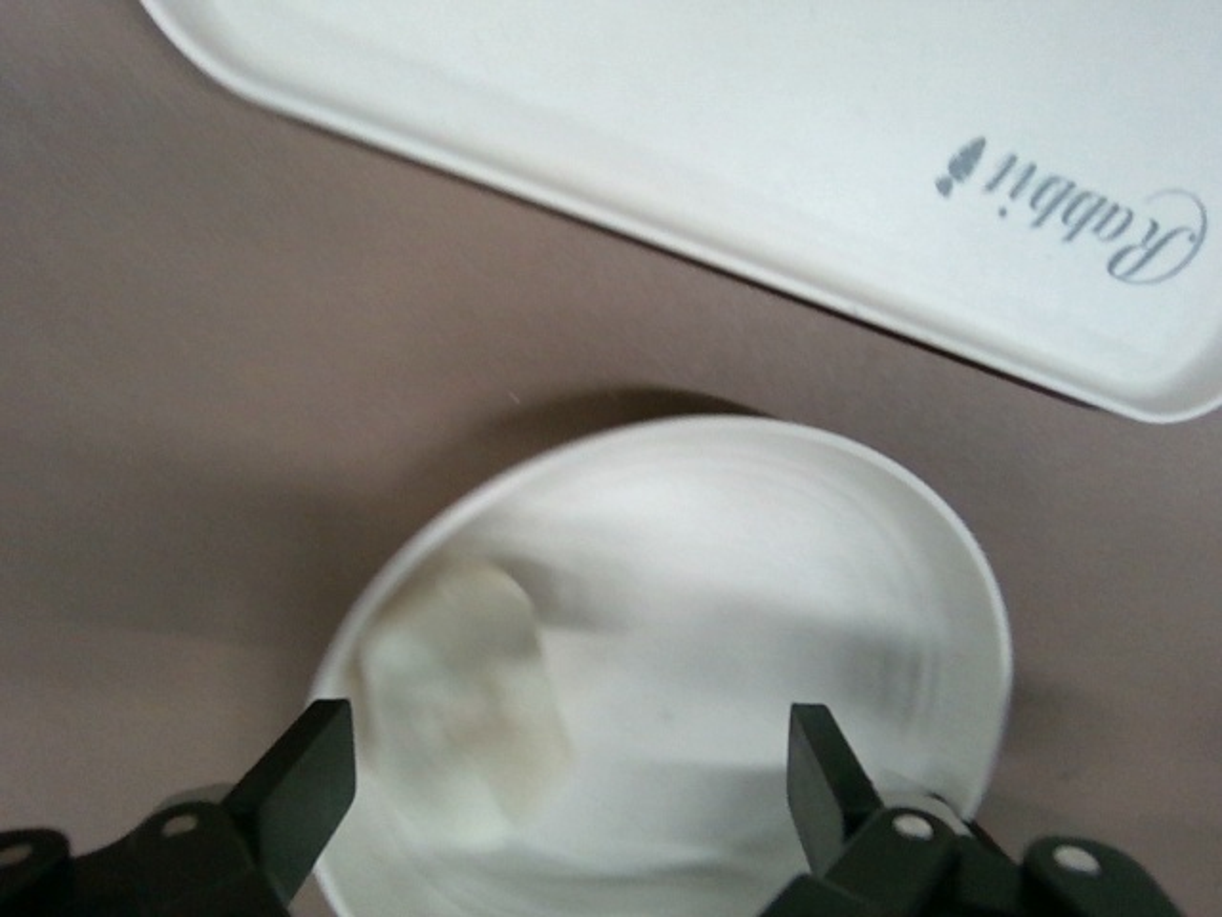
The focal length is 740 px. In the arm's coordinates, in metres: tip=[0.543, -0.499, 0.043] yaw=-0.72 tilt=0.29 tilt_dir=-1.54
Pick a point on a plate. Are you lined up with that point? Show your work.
Plate: pixel (718, 572)
Spot straight below the gripper: (553, 671)
Offset right in the image: about 0.049 m
Offset up in the image: about 0.018 m
Image right, in the arm's axes = (cos(yaw), sin(yaw)) = (cos(-0.72), sin(-0.72)) = (0.752, -0.659)
Image up, in the arm's axes = (-sin(yaw), cos(yaw)) = (0.659, 0.752)
Move = offset right * image right + offset up * image up = 0.049 * (0.752, -0.659) + 0.018 * (0.659, 0.752) = (0.049, -0.019) m
Goal = tip + move = (0.543, -0.499) + (0.049, -0.019) = (0.592, -0.518) m
Distance to move = sqrt(0.049^2 + (-0.019)^2) = 0.053 m
Lined up (within 0.02 m)? 0.053 >= 0.02, so no
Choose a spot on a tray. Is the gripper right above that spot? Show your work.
Tray: pixel (986, 180)
Spot straight below the gripper: (553, 671)
Offset right in the image: about 0.118 m
Offset up in the image: about 0.121 m
Image right, in the arm's axes = (cos(yaw), sin(yaw)) = (cos(-0.72), sin(-0.72)) = (0.752, -0.659)
Image up, in the arm's axes = (-sin(yaw), cos(yaw)) = (0.659, 0.752)
Move = offset right * image right + offset up * image up = 0.118 * (0.752, -0.659) + 0.121 * (0.659, 0.752) = (0.168, 0.013) m
Goal = tip + move = (0.543, -0.499) + (0.168, 0.013) = (0.711, -0.486) m
Distance to move = sqrt(0.168^2 + 0.013^2) = 0.169 m
Lined up (within 0.02 m)? 0.169 >= 0.02, so no
